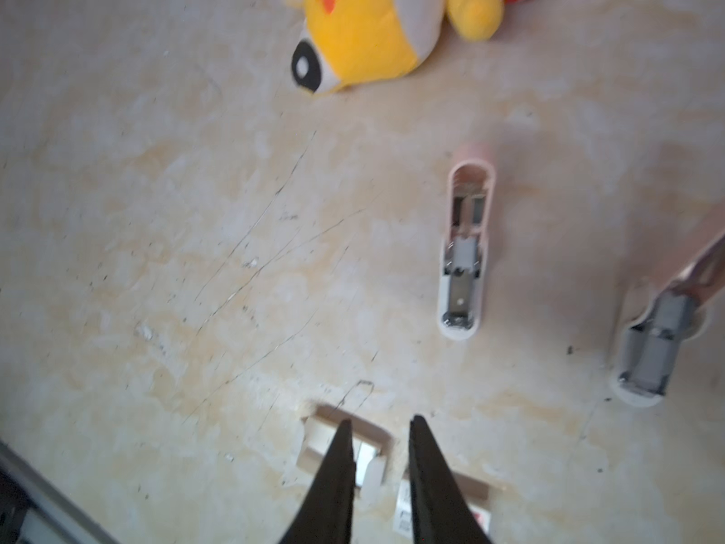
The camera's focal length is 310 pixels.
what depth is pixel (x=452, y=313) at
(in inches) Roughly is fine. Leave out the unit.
7
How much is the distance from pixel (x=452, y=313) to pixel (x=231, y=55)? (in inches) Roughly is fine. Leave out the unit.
11
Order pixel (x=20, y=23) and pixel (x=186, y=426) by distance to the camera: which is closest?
pixel (x=186, y=426)
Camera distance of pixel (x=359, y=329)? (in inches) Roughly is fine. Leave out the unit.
9
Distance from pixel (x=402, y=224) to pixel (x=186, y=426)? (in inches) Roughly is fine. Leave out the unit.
9
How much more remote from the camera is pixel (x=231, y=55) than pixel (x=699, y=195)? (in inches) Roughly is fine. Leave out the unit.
4
